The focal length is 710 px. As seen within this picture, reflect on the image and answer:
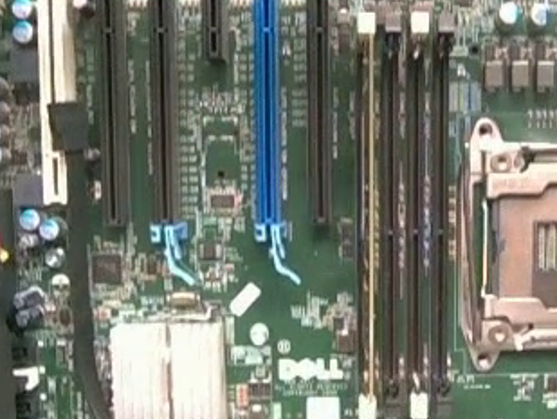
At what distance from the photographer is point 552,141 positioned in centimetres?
28.2

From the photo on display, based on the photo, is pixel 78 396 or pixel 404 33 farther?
pixel 78 396

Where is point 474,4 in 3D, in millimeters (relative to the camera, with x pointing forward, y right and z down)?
(283, 79, -83)

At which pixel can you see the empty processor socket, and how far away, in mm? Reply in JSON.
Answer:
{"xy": [547, 241], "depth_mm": 282}

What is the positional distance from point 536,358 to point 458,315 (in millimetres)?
38

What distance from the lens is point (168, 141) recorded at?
0.284m

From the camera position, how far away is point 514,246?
0.282 metres

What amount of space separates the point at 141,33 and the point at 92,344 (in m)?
0.127

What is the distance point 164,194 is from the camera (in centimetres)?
28.8

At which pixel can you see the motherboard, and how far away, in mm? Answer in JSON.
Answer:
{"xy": [240, 69], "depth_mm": 291}

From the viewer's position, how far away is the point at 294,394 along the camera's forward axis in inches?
11.57

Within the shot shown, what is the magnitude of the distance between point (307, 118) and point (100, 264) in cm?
10.3

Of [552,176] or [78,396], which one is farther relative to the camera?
[78,396]

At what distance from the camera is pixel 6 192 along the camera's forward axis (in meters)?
0.291

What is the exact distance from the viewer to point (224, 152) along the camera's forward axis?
11.50 inches

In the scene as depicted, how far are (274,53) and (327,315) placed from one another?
10.7 centimetres

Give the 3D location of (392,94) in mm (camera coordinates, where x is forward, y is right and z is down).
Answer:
(284, 46, -46)

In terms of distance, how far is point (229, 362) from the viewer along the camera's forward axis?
295 millimetres
